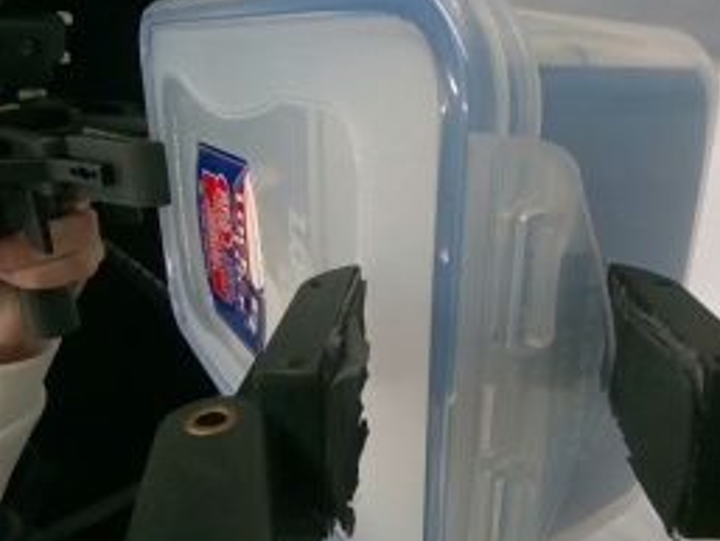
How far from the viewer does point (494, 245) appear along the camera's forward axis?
0.08m

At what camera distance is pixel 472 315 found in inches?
3.10

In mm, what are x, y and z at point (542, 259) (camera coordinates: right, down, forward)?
(24, -1, 79)

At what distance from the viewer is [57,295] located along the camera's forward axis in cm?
32.3

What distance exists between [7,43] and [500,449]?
288mm

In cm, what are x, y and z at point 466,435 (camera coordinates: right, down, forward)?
(1.5, 2.3, 8.4)

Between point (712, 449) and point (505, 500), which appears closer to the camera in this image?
point (712, 449)

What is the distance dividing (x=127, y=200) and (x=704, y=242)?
0.692ft

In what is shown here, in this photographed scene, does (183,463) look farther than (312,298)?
No

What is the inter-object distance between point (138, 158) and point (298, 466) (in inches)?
7.25

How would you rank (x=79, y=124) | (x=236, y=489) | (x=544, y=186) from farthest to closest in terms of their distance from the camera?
(x=79, y=124), (x=544, y=186), (x=236, y=489)

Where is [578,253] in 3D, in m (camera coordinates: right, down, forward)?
(0.031, -0.002, 0.083)

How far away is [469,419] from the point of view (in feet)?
0.27

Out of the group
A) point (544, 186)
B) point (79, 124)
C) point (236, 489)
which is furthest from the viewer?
point (79, 124)

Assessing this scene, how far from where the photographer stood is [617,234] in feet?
0.33

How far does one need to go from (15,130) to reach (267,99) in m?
0.15

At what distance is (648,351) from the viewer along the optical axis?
0.07 metres

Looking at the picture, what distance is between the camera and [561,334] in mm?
84

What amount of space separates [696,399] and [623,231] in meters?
0.04

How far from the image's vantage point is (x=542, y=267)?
0.08 m

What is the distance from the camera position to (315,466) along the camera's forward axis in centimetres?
6.7

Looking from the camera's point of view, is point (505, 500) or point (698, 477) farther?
point (505, 500)
